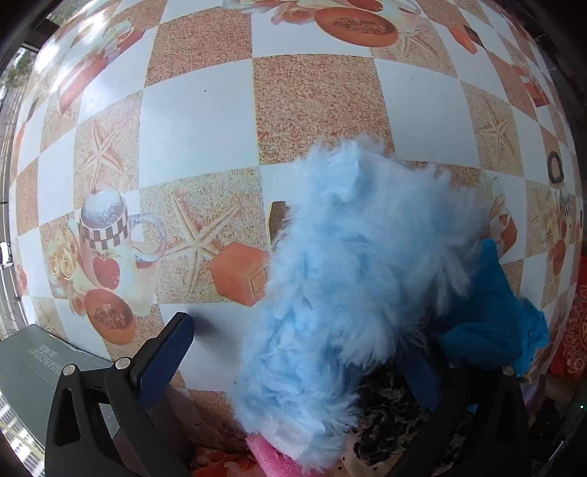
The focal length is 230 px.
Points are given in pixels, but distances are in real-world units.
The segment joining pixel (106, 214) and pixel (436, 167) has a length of 7 inches.
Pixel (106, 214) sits 4 inches from the camera.
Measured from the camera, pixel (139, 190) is 4 inches away.
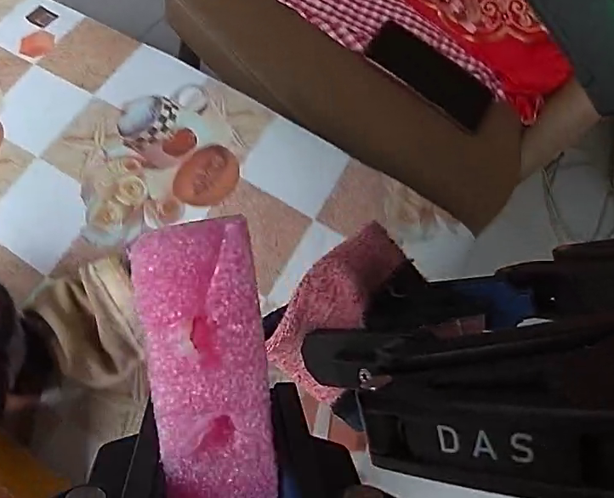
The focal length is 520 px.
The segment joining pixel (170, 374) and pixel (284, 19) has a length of 23 inches.
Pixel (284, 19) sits 23 inches from the camera.
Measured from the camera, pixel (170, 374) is 3 inches away.
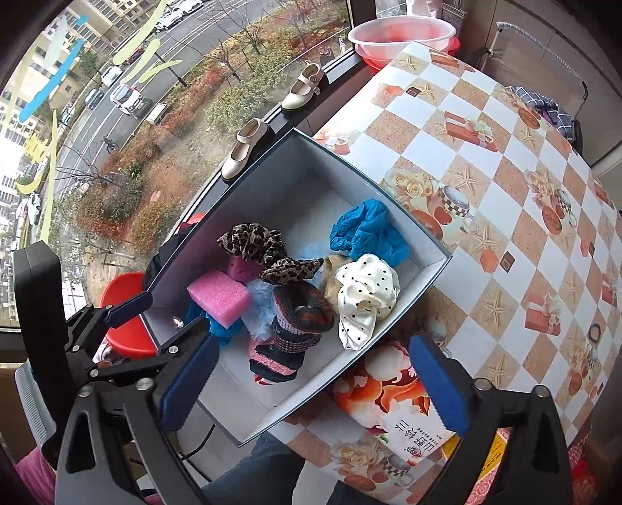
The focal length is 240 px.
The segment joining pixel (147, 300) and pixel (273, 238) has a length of 6 inches.
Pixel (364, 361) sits 8 inches from the camera.
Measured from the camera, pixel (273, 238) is 9 inches away.
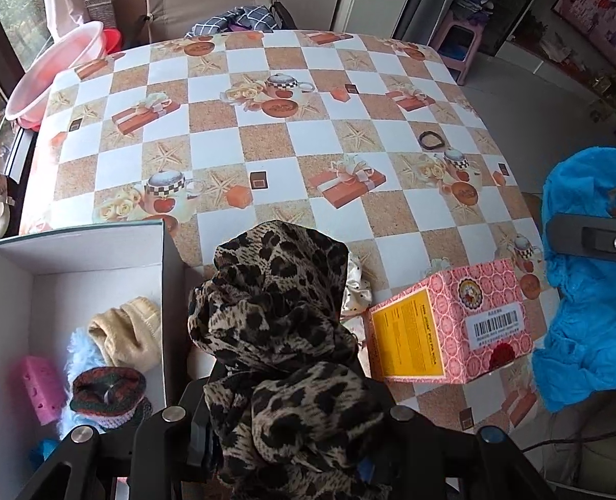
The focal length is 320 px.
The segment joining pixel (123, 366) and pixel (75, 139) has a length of 13 inches.
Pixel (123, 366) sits 8 inches from the camera.
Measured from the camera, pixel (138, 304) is 10 inches away.
